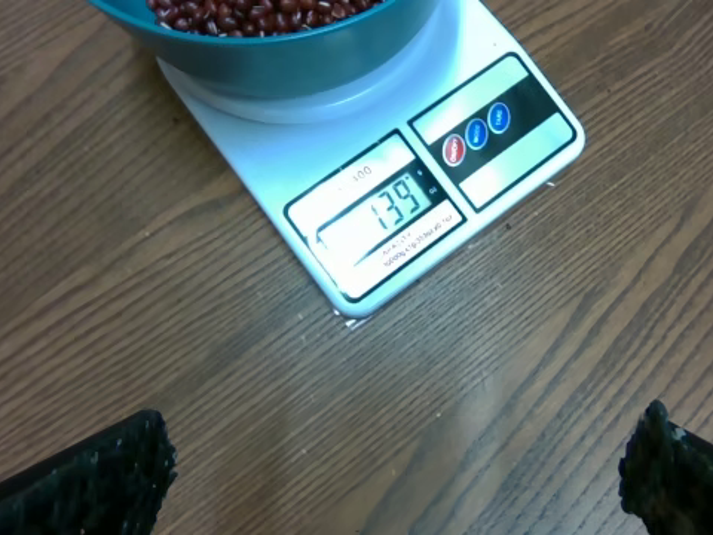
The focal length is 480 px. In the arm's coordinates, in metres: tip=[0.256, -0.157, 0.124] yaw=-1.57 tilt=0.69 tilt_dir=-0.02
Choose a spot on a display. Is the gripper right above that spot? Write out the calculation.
Display: pixel (385, 210)
Where the gripper would land: (398, 408)
Offset right in the image ≈ -0.008 m
Offset up in the image ≈ 0.090 m
Image right, in the arm's axes = (cos(yaw), sin(yaw)) = (cos(-1.57), sin(-1.57)) = (0.001, -1.000)
Image up, in the arm's axes = (-sin(yaw), cos(yaw)) = (1.000, 0.001)
Move = offset right × image right + offset up × image up = -0.008 × (0.001, -1.000) + 0.090 × (1.000, 0.001) = (0.090, 0.008) m
Target = tip + move = (0.256, -0.157) + (0.090, 0.008) = (0.346, -0.149) m
Length of the move = √(0.090² + 0.008²) = 0.090 m
Lined up (within 0.02 m)? 0.090 ≥ 0.02, so no
